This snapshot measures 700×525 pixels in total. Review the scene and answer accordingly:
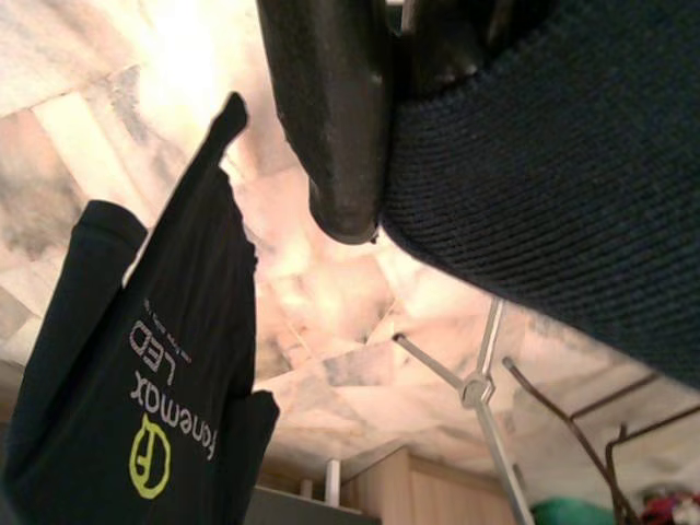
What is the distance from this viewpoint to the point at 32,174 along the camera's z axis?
0.862m

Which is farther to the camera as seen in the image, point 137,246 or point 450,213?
point 137,246

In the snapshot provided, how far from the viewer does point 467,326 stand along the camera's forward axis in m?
1.136

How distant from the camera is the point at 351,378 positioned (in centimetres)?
131.0

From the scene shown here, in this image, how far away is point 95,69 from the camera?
2.410 feet

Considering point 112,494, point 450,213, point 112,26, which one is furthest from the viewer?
point 112,26

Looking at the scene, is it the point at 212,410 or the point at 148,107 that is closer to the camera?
the point at 212,410

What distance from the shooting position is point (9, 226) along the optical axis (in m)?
0.948

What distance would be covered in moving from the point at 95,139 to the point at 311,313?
0.611 meters

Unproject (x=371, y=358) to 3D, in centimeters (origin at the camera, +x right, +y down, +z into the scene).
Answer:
(5.8, 25.4, 123.8)

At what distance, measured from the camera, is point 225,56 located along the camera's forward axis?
0.721 meters

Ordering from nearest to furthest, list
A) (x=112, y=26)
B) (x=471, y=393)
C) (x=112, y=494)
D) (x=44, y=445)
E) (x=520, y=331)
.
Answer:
(x=44, y=445) → (x=112, y=494) → (x=112, y=26) → (x=471, y=393) → (x=520, y=331)

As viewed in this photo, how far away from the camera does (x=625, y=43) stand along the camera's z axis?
79mm

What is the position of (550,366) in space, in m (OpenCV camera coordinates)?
(0.580, 0.282, 1.242)

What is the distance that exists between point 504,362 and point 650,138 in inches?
48.51

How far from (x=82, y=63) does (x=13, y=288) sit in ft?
2.152

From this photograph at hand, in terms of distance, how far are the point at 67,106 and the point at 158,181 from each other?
0.646ft

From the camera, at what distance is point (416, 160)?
0.067 meters

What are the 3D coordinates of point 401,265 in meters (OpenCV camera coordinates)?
(0.118, -0.011, 1.004)

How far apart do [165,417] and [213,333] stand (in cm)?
15.3

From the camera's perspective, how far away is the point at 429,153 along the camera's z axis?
0.066 metres

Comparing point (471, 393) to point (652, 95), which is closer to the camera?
point (652, 95)

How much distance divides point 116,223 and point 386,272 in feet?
2.432
